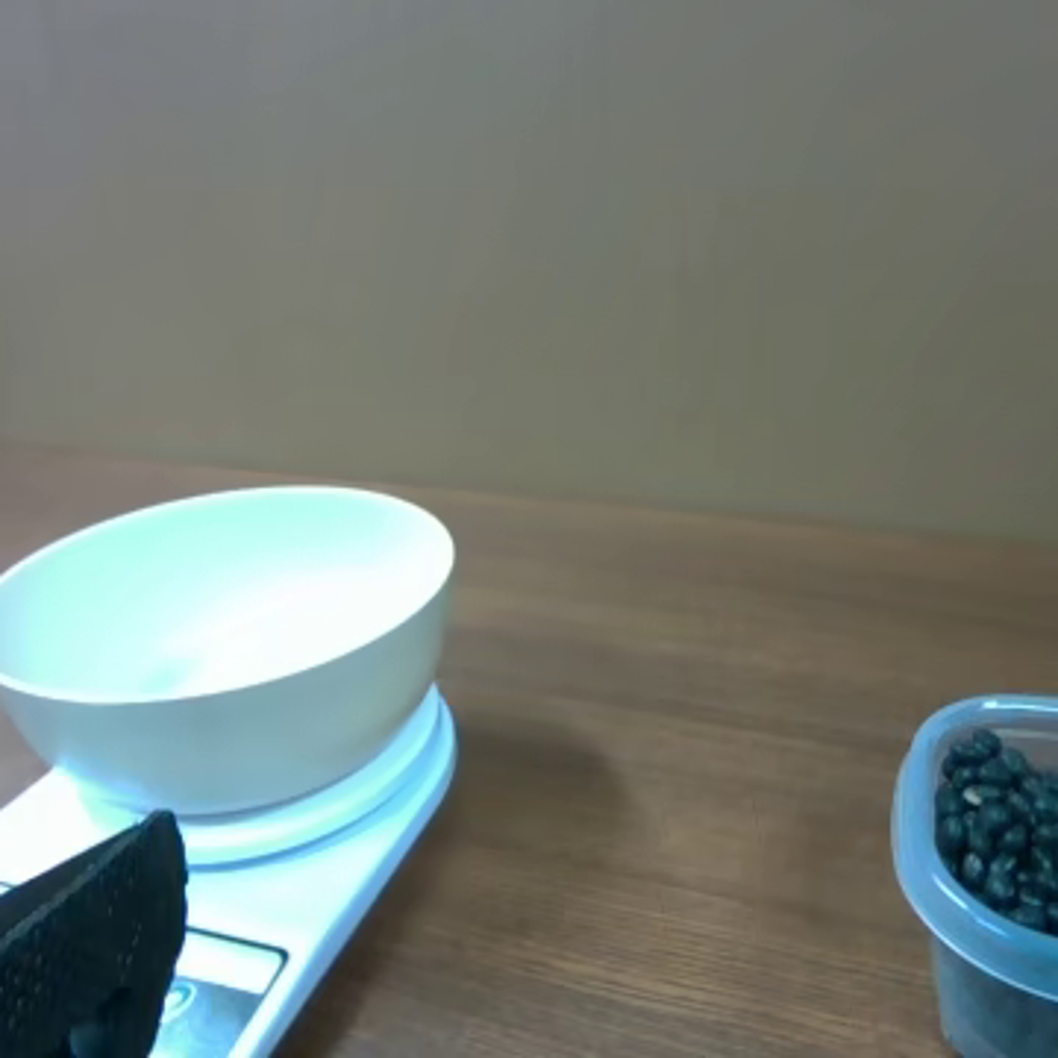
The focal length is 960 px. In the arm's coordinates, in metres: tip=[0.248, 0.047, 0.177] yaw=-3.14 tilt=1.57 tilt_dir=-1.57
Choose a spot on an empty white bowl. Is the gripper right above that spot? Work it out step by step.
Empty white bowl: pixel (213, 639)
Spot straight below the gripper: below the picture
Error right in the picture ≈ -0.188 m
Error up in the picture ≈ 0.276 m
Picture right, in the arm's axes = (cos(yaw), sin(yaw)) = (cos(-3.14), sin(-3.14)) = (-1.000, -0.002)
Picture up, in the arm's axes = (-sin(yaw), cos(yaw)) = (0.002, -1.000)
Move = error right × picture right + error up × picture up = -0.188 × (-1.000, -0.002) + 0.276 × (0.002, -1.000) = (0.189, -0.276) m
Target = tip + move = (0.248, 0.047) + (0.189, -0.276) = (0.437, -0.229) m
Distance to move = √(0.189² + (-0.276)²) = 0.335 m
Lined up (within 0.02 m)? 0.335 ≥ 0.02, so no
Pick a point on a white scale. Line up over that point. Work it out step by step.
White scale: pixel (318, 853)
Spot straight below the gripper: below the picture
Error right in the picture ≈ -0.116 m
Error up in the picture ≈ 0.178 m
Picture right, in the arm's axes = (cos(yaw), sin(yaw)) = (cos(-3.14), sin(-3.14)) = (-1.000, -0.002)
Picture up, in the arm's axes = (-sin(yaw), cos(yaw)) = (0.002, -1.000)
Move = error right × picture right + error up × picture up = -0.116 × (-1.000, -0.002) + 0.178 × (0.002, -1.000) = (0.116, -0.178) m
Target = tip + move = (0.248, 0.047) + (0.116, -0.178) = (0.364, -0.131) m
Distance to move = √(0.116² + (-0.178)²) = 0.212 m
Lined up already (within 0.02 m)? 0.212 ≥ 0.02, so no
